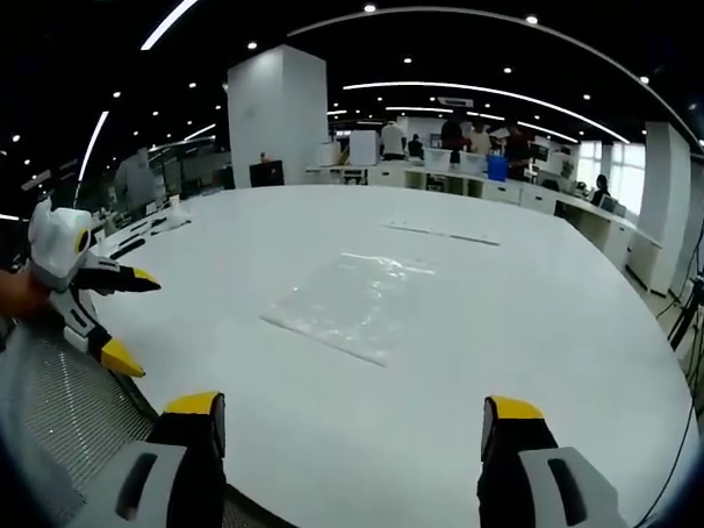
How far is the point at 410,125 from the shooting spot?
208.89 inches

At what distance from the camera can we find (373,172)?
2.383m

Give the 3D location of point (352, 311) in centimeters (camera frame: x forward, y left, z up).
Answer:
(30.5, -0.1, -5.9)

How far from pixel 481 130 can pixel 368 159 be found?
1.836m

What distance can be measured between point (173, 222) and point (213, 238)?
376 mm

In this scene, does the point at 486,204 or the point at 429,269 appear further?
the point at 486,204

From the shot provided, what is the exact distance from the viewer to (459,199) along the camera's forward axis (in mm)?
943

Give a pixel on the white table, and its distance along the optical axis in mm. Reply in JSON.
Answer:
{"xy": [467, 364], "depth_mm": 216}

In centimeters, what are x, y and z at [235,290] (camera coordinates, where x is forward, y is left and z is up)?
(35.8, 18.6, -4.0)

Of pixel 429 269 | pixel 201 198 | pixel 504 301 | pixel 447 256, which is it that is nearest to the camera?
pixel 504 301

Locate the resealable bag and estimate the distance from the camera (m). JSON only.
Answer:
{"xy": [360, 305], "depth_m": 0.317}

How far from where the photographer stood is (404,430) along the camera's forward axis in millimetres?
159

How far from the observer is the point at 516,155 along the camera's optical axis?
259.5cm

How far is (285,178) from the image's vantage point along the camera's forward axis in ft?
8.698

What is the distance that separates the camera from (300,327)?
11.03 inches

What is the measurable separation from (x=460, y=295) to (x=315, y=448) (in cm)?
27.4

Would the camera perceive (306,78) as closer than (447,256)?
No

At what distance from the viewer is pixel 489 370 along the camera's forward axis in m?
0.205

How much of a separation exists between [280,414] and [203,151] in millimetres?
6232
